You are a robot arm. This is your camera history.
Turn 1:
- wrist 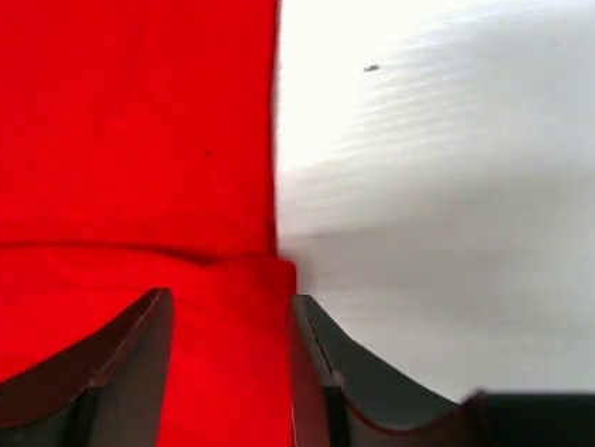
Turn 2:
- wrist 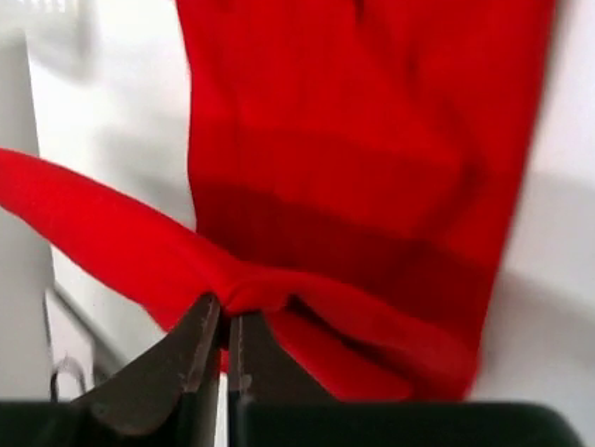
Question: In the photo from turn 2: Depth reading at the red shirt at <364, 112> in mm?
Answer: 264

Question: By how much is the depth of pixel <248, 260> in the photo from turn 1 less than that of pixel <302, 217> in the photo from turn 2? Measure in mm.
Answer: 106

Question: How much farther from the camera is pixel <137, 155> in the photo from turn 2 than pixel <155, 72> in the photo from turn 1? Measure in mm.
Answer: 307

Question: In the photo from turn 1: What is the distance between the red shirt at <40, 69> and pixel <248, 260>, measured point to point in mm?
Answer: 104

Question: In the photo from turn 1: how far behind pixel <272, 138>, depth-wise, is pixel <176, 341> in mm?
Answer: 43

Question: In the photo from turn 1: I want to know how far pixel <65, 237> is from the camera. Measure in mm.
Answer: 225

